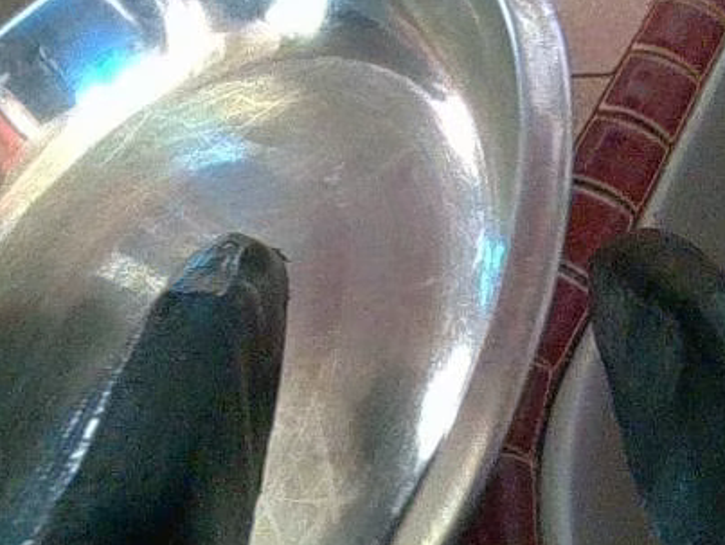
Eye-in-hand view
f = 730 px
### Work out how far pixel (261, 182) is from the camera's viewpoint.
Around 16.5 cm.

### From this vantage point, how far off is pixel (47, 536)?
I'd say 5.7 cm.

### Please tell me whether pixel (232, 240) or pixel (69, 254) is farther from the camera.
pixel (69, 254)

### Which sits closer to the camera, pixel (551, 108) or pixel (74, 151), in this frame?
I'd say pixel (551, 108).

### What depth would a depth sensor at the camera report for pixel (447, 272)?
Roughly 12.2 cm from the viewpoint.

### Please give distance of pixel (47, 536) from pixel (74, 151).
16.4 cm or so.

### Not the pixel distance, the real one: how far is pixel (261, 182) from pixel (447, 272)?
roughly 6.0 cm

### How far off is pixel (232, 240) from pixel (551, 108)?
Around 4.4 cm.

